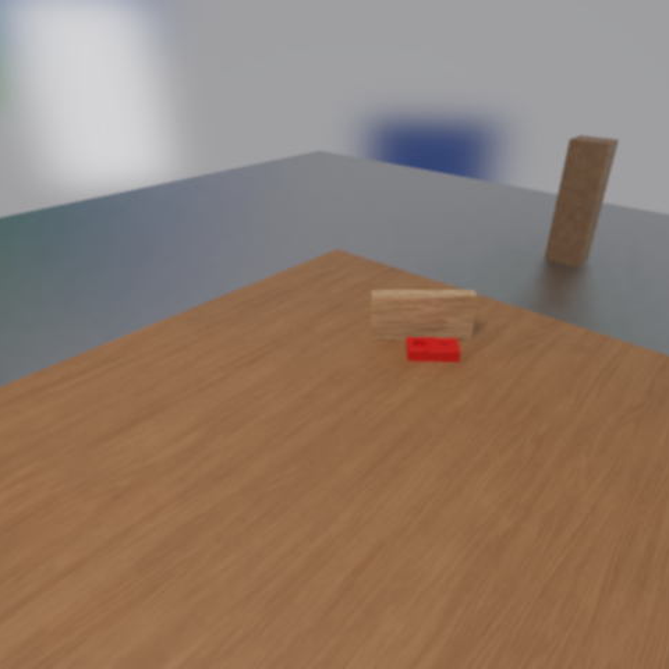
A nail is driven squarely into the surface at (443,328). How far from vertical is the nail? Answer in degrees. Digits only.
90

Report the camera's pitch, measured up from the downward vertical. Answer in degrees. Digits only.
59

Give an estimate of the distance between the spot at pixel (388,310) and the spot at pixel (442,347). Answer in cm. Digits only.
9.3

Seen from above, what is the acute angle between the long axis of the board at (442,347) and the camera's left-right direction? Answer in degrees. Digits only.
4

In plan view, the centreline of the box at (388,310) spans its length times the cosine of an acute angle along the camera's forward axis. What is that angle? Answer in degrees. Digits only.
90

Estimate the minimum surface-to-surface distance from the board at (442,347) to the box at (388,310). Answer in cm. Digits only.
1.9

